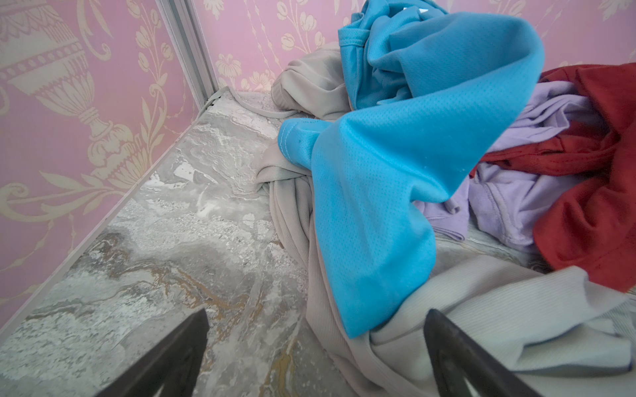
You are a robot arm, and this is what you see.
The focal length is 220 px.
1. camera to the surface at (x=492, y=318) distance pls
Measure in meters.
The depth is 0.108 meters.
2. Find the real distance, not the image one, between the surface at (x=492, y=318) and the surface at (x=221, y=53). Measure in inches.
Approximately 19.3 inches.
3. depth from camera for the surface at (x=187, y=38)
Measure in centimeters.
Roughly 36.8 centimeters.
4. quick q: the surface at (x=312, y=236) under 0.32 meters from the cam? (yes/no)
Yes.
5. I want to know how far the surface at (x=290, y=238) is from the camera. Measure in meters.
Around 0.183 meters.
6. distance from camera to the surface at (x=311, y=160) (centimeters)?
15.0 centimeters, roughly.
